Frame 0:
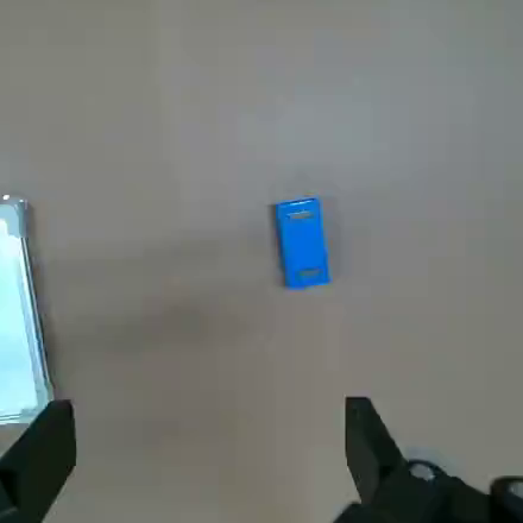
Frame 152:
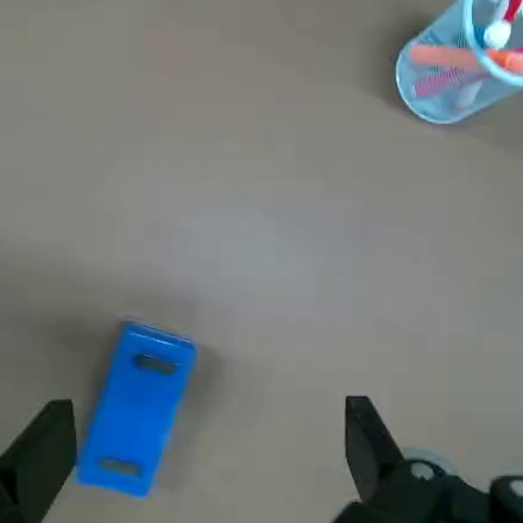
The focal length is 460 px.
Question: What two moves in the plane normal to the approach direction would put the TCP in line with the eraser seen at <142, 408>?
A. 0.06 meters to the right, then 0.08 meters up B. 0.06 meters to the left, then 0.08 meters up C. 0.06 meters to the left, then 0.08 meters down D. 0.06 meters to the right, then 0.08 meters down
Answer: C.

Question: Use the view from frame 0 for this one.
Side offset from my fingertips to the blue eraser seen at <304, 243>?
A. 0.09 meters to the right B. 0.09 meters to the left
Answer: A.

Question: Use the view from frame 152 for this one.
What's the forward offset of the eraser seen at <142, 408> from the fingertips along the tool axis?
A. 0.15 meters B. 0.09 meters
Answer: A.

